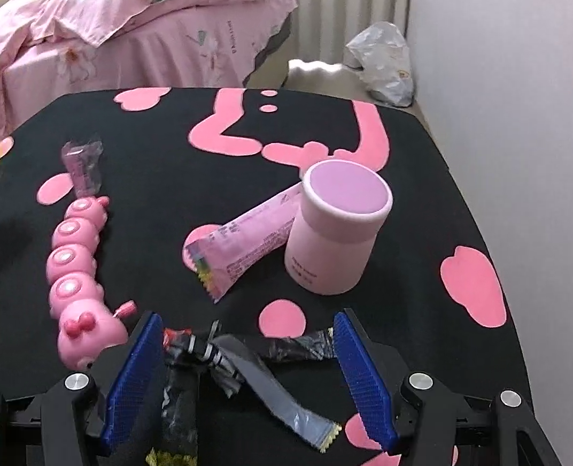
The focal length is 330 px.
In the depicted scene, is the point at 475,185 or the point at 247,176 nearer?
the point at 247,176

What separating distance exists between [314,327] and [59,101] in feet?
1.503

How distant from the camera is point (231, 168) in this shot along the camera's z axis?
0.279m

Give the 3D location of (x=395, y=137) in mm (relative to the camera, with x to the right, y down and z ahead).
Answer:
(126, -108, 352)

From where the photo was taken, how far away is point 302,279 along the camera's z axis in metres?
0.199

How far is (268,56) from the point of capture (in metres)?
1.123

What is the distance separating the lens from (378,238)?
0.784 ft

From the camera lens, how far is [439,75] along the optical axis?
1.202 m

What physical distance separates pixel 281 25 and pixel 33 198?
131.7 centimetres

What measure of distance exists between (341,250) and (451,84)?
48.34 inches

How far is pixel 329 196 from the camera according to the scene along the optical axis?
0.542ft

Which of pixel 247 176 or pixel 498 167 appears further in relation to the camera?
pixel 498 167

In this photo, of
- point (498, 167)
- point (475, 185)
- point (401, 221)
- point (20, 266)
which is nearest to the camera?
point (20, 266)

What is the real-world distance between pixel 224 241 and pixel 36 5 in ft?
2.465

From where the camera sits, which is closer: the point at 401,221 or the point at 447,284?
the point at 447,284

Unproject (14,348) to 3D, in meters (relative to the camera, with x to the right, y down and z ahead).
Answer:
(-0.160, 0.071, 0.139)

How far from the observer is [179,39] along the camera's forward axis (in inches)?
19.18

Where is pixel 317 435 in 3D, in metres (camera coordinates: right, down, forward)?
(0.018, 0.098, 0.140)

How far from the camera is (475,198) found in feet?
2.901

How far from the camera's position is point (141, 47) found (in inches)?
16.87

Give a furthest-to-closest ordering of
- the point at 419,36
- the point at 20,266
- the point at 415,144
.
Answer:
the point at 419,36 > the point at 415,144 > the point at 20,266

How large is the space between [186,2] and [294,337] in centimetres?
59.1

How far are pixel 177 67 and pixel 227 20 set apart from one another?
271 mm
